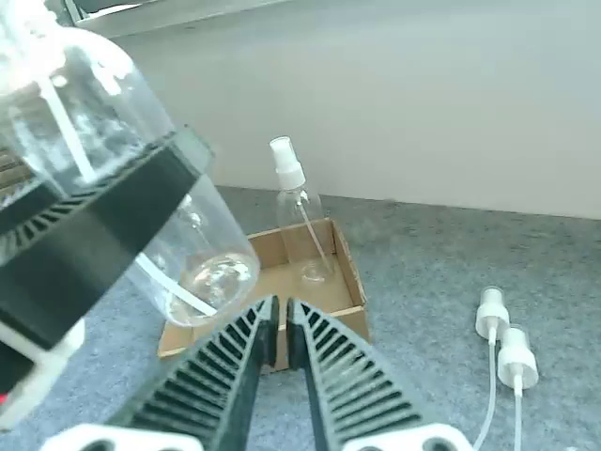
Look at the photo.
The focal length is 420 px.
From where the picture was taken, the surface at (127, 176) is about 0.103 m away.
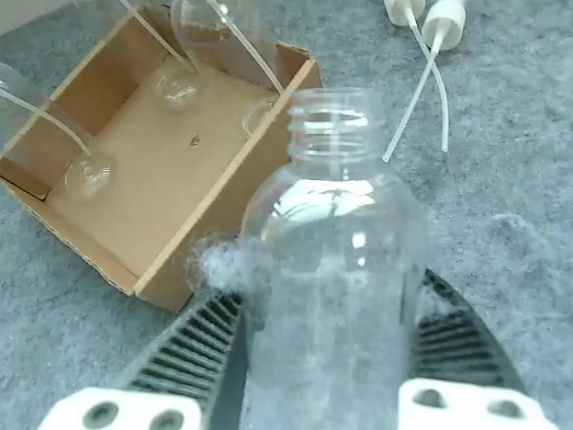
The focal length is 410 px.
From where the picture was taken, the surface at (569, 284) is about 0.182 m away.
